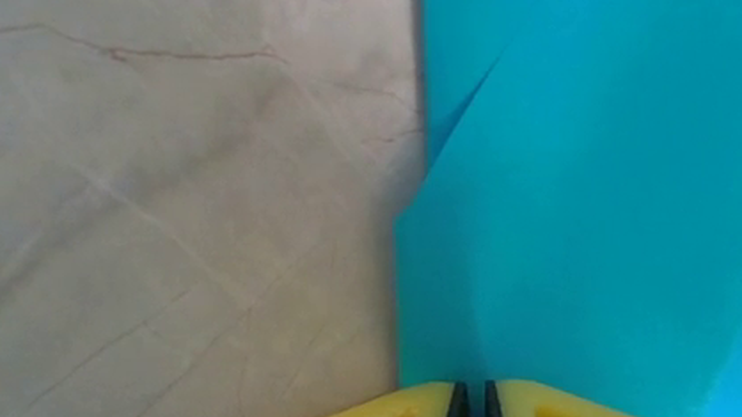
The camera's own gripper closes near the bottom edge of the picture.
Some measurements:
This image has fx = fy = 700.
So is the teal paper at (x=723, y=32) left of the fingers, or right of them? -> right
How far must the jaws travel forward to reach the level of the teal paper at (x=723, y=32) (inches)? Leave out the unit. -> 0.8
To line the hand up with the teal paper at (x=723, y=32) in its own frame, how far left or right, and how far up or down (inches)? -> right 1.3, up 1.8
